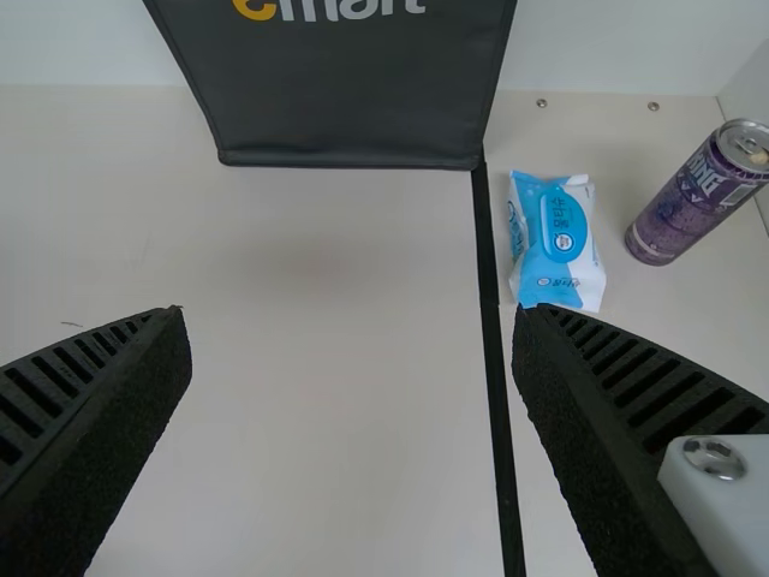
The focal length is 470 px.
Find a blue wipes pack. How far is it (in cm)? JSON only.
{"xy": [559, 269], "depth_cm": 43.7}
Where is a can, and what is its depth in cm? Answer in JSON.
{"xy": [727, 168], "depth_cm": 36.2}
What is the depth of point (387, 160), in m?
0.53
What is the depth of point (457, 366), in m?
0.45
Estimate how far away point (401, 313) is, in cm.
46.7
